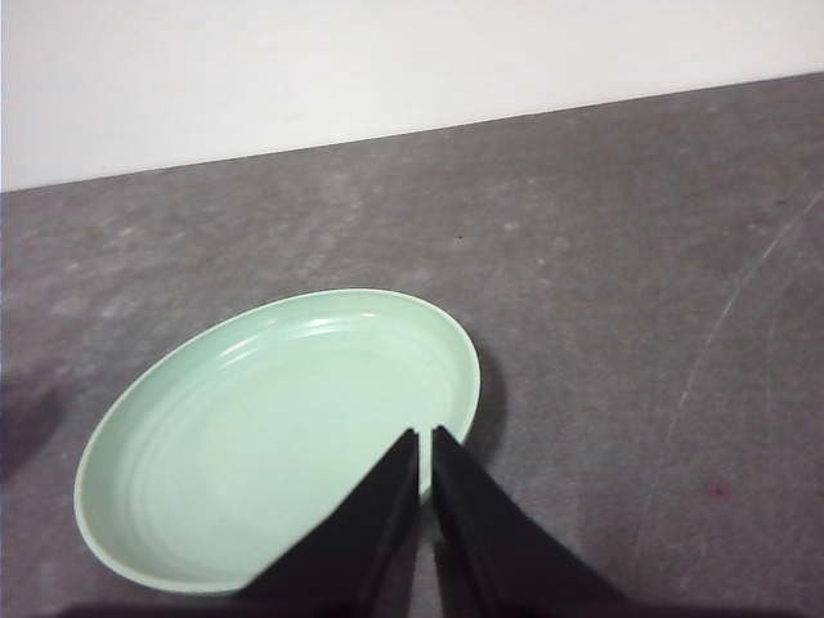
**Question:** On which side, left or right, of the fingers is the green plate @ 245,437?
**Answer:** Left

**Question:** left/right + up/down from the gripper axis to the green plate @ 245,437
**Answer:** 95 millimetres to the left and 104 millimetres down

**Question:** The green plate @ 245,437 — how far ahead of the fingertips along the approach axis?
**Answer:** 159 millimetres

